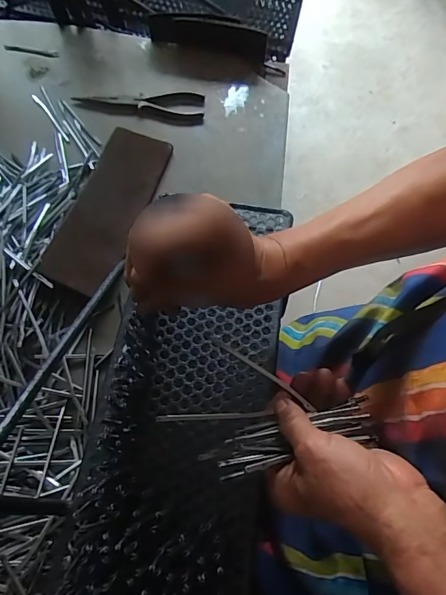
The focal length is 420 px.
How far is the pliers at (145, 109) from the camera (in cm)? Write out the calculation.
Edges: (70, 98), (203, 108)
Actual size across the line of sight ≈ 19.5 cm
Size in pixels = √((203 - 70)² + (108 - 98)²) = 133 px
Depth = focal length × actual size / size in pixels = 420 × 19.5 / 133 = 61.6 cm
